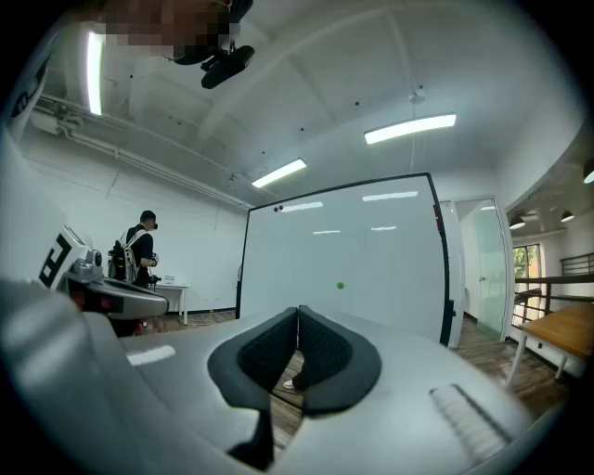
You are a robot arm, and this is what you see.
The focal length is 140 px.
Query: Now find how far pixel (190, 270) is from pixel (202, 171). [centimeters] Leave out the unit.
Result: 223.3
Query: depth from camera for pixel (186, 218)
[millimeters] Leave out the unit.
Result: 2602
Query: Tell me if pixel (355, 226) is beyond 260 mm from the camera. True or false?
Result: True.
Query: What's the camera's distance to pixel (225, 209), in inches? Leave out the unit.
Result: 133.5
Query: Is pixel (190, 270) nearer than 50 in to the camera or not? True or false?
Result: False.
